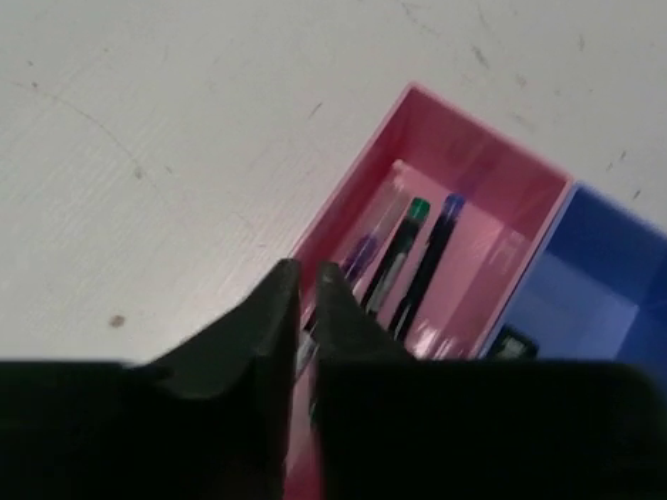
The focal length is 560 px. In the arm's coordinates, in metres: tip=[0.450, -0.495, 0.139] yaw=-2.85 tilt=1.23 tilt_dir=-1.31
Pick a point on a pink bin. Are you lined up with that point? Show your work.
Pink bin: at (428, 147)
Spot straight below the gripper: (302, 332)
Offset right in the image ~ 0.056 m
Offset up in the image ~ 0.079 m
Image right, in the arm's axes = (cos(yaw), sin(yaw)) = (cos(-2.85), sin(-2.85)) = (-0.958, -0.287)
Image up, in the arm's axes = (-sin(yaw), cos(yaw)) = (0.287, -0.958)
Move = offset right * image right + offset up * image up = 0.056 * (-0.958, -0.287) + 0.079 * (0.287, -0.958) = (-0.031, -0.092) m
Target = tip + move = (0.450, -0.495) + (-0.031, -0.092) = (0.419, -0.587) m
Distance to move = sqrt((-0.031)**2 + (-0.092)**2) = 0.097 m
Lined up (within 0.02 m)? 0.097 >= 0.02, so no
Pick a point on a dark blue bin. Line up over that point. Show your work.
Dark blue bin: at (609, 290)
Spot straight below the gripper: (302, 332)
Offset right in the image ~ 0.147 m
Offset up in the image ~ 0.020 m
Image right, in the arm's axes = (cos(yaw), sin(yaw)) = (cos(-2.85), sin(-2.85)) = (-0.958, -0.287)
Image up, in the arm's axes = (-sin(yaw), cos(yaw)) = (0.287, -0.958)
Move = offset right * image right + offset up * image up = 0.147 * (-0.958, -0.287) + 0.020 * (0.287, -0.958) = (-0.135, -0.061) m
Target = tip + move = (0.450, -0.495) + (-0.135, -0.061) = (0.315, -0.556) m
Distance to move = sqrt((-0.135)**2 + (-0.061)**2) = 0.148 m
Lined up before moving (within 0.02 m)? 0.148 >= 0.02, so no
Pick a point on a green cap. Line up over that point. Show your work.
Green cap: at (418, 210)
Spot straight below the gripper: (302, 332)
Offset right in the image ~ 0.055 m
Offset up in the image ~ 0.058 m
Image right, in the arm's axes = (cos(yaw), sin(yaw)) = (cos(-2.85), sin(-2.85)) = (-0.958, -0.287)
Image up, in the arm's axes = (-sin(yaw), cos(yaw)) = (0.287, -0.958)
Move = offset right * image right + offset up * image up = 0.055 * (-0.958, -0.287) + 0.058 * (0.287, -0.958) = (-0.036, -0.071) m
Target = tip + move = (0.450, -0.495) + (-0.036, -0.071) = (0.414, -0.566) m
Distance to move = sqrt((-0.036)**2 + (-0.071)**2) = 0.080 m
Lined up before moving (within 0.02 m)? 0.080 >= 0.02, so no
